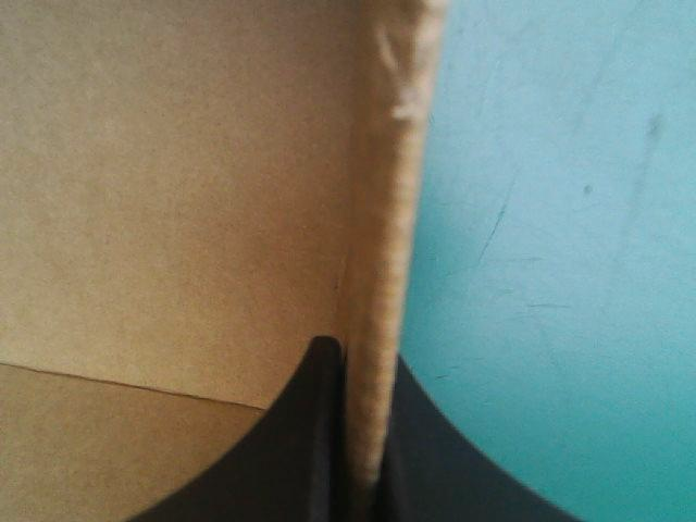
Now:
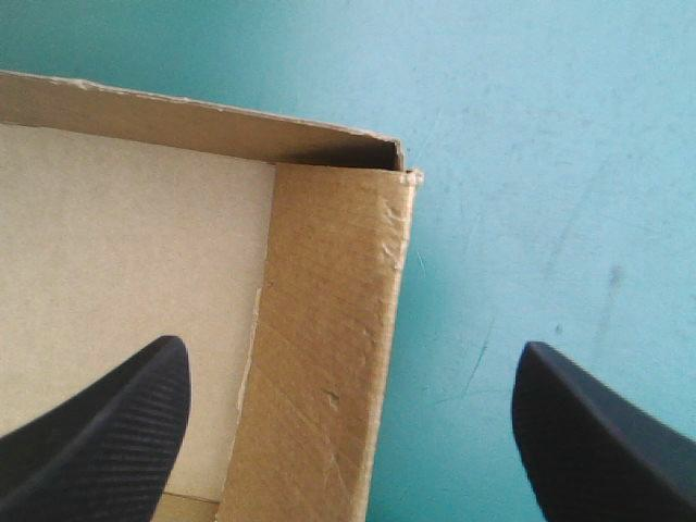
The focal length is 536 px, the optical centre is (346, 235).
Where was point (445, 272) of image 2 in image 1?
[459, 128]
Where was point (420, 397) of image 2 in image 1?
[430, 269]
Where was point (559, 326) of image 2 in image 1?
[589, 186]
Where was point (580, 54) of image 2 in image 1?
out of view
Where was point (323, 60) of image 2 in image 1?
out of view
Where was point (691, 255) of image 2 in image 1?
out of view
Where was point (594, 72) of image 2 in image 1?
out of view
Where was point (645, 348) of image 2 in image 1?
[685, 209]
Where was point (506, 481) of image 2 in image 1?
[524, 357]
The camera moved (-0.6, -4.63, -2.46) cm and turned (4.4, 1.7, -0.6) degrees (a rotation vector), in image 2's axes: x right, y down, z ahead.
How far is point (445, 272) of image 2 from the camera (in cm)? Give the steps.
Match in image 1: (459, 128)
Lens distortion: small
Without the rotation = (459, 128) rotated by (-4.4, -1.7, 0.6) degrees = (442, 172)
Parallax in y = 172 - 272 = -100 px
Pixels from centre = 172 - 235 = -63 px
Depth = (focal length × move down - pixels from centre × move ahead) / parallax = (536 × (-4.63) - (-63) × (-2.46)) / (-100) = (-2481.68 - 154.98) / (-100) = -2636.66 / (-100) = 26.4 cm
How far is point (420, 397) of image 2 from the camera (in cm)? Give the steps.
Match in image 1: (430, 269)
Lens distortion: small
Without the rotation = (430, 269) rotated by (-4.4, -1.7, 0.6) degrees = (414, 311)
Parallax in y = 311 - 397 = -86 px
Pixels from centre = 311 - 235 = 76 px
Depth = (focal length × move down - pixels from centre × move ahead) / parallax = (536 × (-4.63) - 76 × (-2.46)) / (-86) = (-2481.68 - (-186.96)) / (-86) = -2294.72 / (-86) = 26.7 cm
